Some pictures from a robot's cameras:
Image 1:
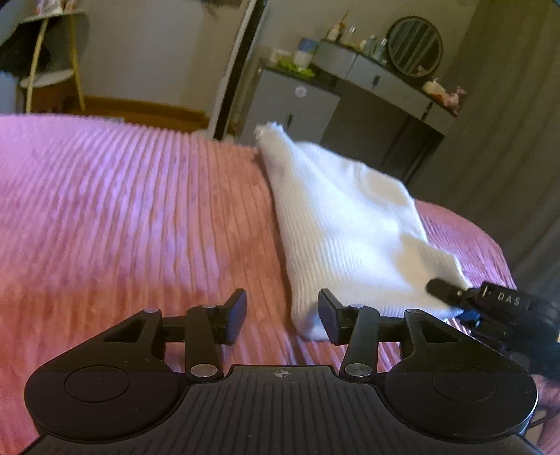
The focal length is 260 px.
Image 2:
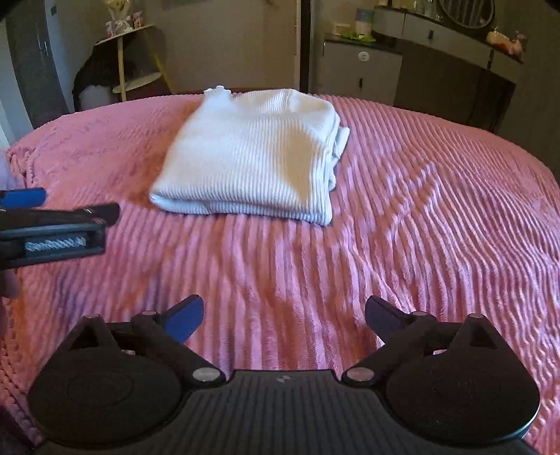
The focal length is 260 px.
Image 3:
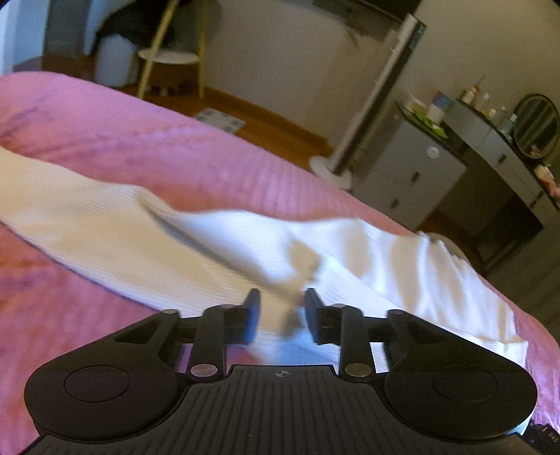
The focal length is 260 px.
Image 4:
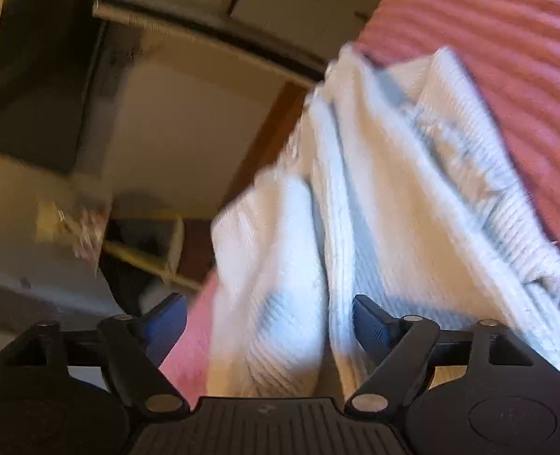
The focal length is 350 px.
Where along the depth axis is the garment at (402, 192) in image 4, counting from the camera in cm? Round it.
~15 cm
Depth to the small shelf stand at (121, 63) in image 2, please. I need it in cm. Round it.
~115 cm
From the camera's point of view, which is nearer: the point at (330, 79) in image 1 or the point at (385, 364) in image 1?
The point at (385, 364) in image 1
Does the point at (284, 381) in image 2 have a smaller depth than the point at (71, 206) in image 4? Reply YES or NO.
YES
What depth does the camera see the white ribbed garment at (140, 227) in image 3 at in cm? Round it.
~18 cm
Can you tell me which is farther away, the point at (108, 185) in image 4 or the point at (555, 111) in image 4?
The point at (108, 185) in image 4
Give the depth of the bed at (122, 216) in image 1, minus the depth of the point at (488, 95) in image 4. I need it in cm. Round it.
7 cm
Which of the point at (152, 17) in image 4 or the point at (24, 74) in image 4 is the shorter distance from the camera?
The point at (152, 17) in image 4
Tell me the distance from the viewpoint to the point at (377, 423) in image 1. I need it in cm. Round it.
~4 cm
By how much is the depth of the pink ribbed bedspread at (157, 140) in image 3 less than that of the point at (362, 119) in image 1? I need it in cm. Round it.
132 cm
